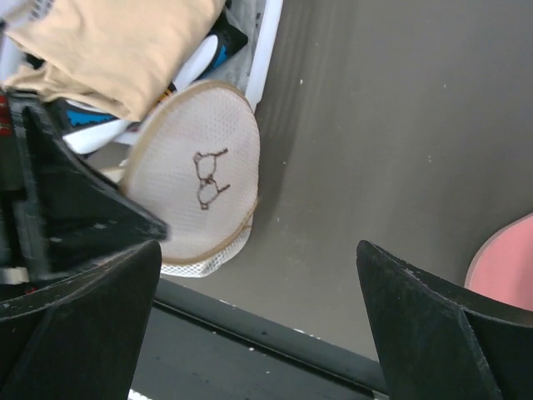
Q1. How far in the gripper's pointing direction does the tan cloth located at (113,53) lie beyond the fingertips, in millimetres? Digits only.
A1. 277

Q2. If I wanted my jaws lined up with the tan cloth located at (113,53), how far would I slide sideways, in millimetres? Digits only. Count left as positive.
A2. 165

